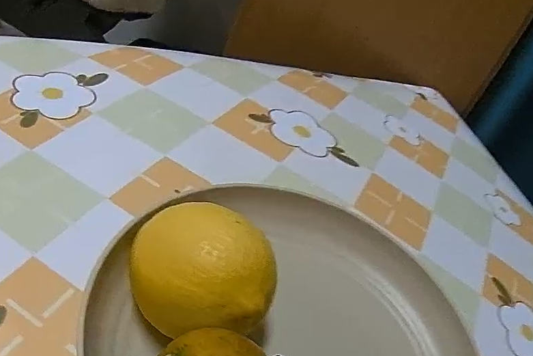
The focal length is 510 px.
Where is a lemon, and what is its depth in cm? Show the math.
Pixel: (200, 263)
Opposite edges: (130, 273), (275, 263)
Span in the image = sqrt((275 - 130)**2 + (273 - 263)**2) = 145 px
Physical span ~ 5.6 cm
Distance from the camera = focal length * physical span / span in the image = 510 * 5.6 / 145 = 19.7 cm
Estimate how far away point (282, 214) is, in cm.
26.7
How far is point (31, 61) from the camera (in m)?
0.327
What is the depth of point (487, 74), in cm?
53.0
